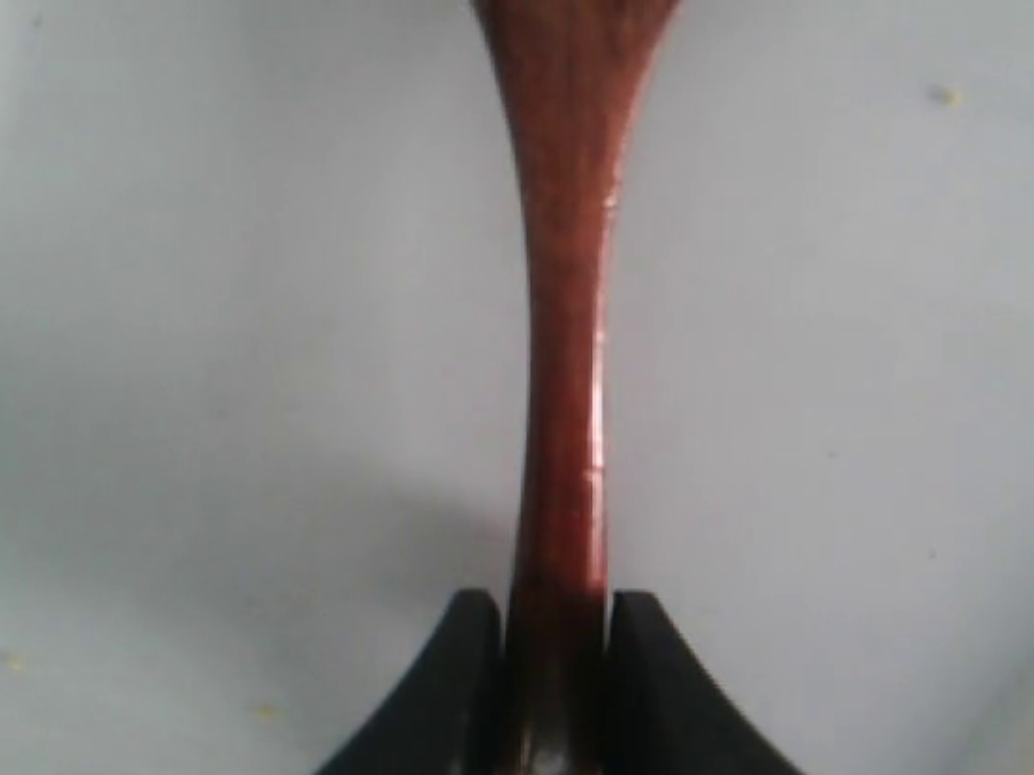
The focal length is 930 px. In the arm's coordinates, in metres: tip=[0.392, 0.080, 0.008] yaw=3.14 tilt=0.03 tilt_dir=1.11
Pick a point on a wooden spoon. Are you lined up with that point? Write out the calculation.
Wooden spoon: at (572, 57)
Where the gripper would land: (554, 660)
Offset right in the picture: about 0.000 m
Offset up in the picture: about 0.073 m
Picture right, in the arm's axes = (cos(yaw), sin(yaw)) = (cos(3.14), sin(3.14)) = (-1.000, 0.002)
Picture up, in the arm's axes = (-sin(yaw), cos(yaw)) = (-0.002, -1.000)
Move = offset right * picture right + offset up * picture up = 0.000 * (-1.000, 0.002) + 0.073 * (-0.002, -1.000) = (0.000, -0.073) m
New position = tip + move = (0.392, 0.080) + (0.000, -0.073) = (0.392, 0.007) m
Length of the move = sqrt(0.000^2 + (-0.073)^2) = 0.073 m
Lined up (within 0.02 m)? 0.073 >= 0.02, so no
